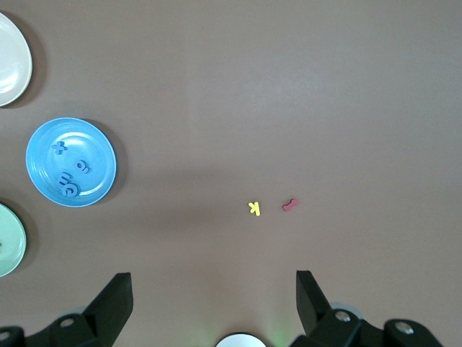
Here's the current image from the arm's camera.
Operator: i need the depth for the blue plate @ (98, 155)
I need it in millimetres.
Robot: 622
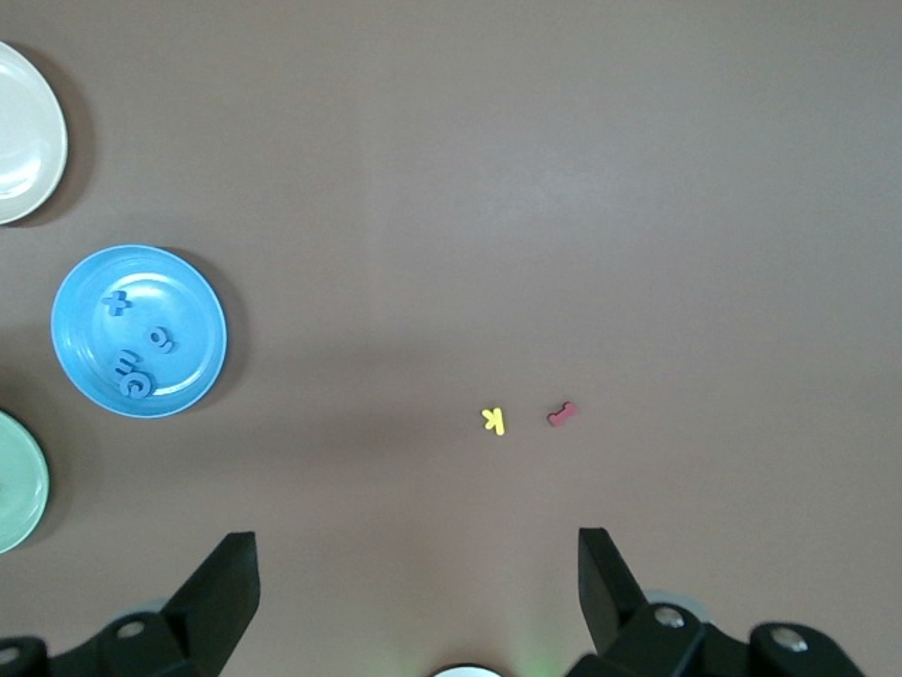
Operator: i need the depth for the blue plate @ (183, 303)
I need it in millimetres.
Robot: 626
